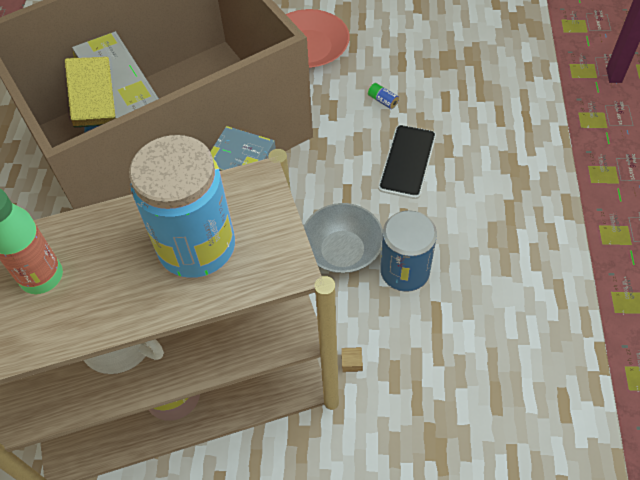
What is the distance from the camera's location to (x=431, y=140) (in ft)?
4.050

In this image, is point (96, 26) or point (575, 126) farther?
point (575, 126)

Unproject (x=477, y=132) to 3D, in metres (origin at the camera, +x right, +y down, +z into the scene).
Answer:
(0.266, -0.181, 1.251)

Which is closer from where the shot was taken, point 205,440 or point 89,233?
point 89,233

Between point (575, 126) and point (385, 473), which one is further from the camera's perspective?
point (575, 126)

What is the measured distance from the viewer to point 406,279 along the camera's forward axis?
1056 millimetres

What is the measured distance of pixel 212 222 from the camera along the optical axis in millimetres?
677

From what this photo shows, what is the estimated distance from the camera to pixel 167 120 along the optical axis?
1038 millimetres

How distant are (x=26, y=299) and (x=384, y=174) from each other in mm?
632

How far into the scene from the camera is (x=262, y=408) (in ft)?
3.255

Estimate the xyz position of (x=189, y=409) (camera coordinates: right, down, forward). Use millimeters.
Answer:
(-172, 224, 979)

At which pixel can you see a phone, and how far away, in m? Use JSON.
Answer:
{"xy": [407, 162], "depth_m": 1.211}

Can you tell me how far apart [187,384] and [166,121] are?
38.7cm

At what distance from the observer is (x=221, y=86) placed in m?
1.048

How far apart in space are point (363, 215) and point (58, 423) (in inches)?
20.83

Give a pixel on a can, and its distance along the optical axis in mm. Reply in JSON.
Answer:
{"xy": [407, 250], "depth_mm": 1000}

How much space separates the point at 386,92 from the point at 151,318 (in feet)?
2.305

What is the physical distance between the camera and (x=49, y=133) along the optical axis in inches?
50.32

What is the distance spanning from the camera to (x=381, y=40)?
54.30 inches
